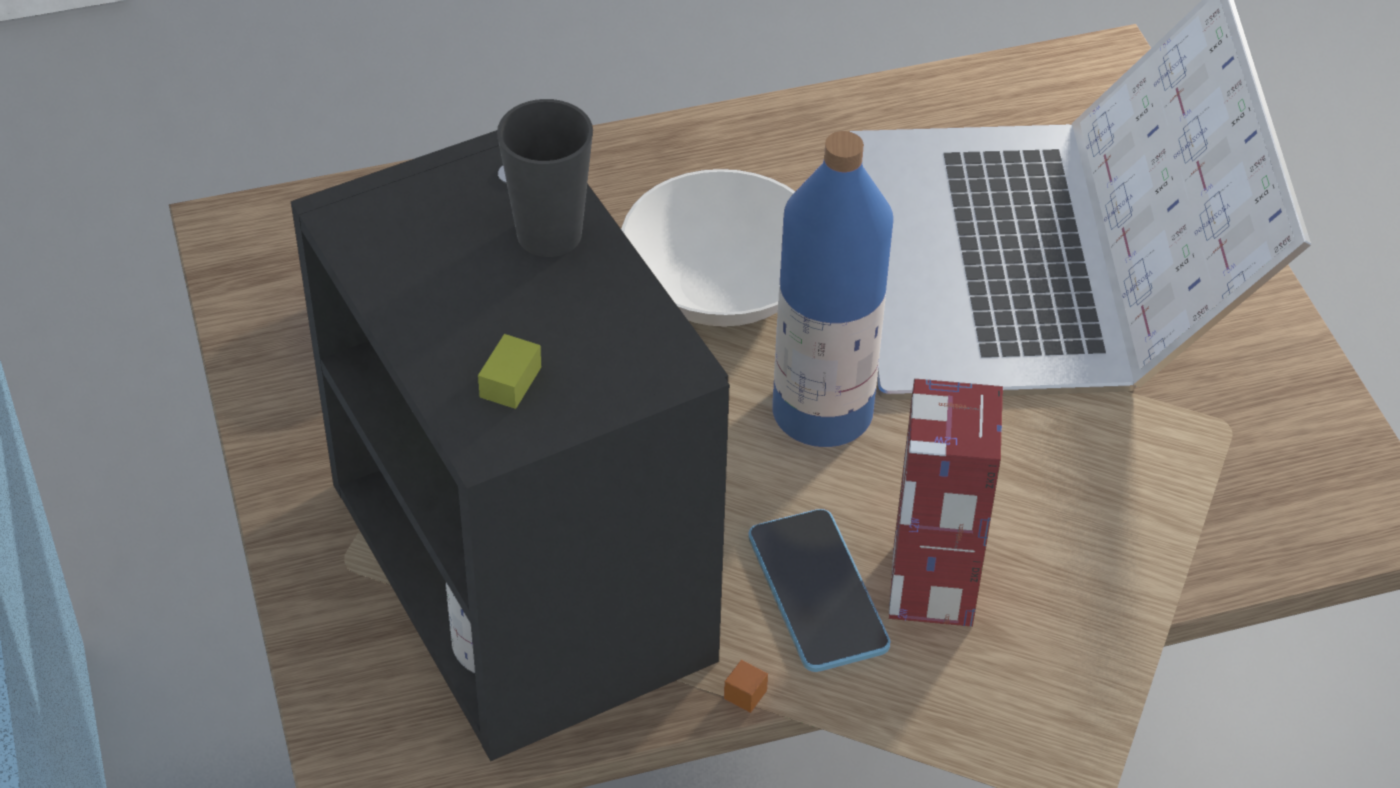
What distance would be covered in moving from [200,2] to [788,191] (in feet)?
4.994

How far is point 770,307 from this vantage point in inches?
84.06

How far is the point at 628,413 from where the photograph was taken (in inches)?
66.39

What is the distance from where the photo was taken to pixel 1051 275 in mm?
2227

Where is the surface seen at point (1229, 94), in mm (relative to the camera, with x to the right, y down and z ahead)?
(469, -265, 2174)

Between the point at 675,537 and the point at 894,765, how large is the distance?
0.930 metres

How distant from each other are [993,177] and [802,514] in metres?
0.448

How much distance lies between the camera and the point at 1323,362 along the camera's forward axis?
2180 mm

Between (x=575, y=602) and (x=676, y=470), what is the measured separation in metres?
0.134

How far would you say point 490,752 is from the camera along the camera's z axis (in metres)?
1.879

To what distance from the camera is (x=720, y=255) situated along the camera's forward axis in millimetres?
2249

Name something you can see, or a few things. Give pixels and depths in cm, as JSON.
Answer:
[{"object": "block", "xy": [509, 371], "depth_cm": 168.1}, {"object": "box", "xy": [945, 501], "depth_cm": 186.6}]

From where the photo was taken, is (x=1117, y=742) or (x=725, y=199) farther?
(x=725, y=199)

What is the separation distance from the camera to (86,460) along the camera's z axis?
2.919 metres

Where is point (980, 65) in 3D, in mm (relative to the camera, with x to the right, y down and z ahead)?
(278, -326, 2438)

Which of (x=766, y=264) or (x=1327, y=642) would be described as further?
(x=1327, y=642)

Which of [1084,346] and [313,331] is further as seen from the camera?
[1084,346]

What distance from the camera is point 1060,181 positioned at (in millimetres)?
2309
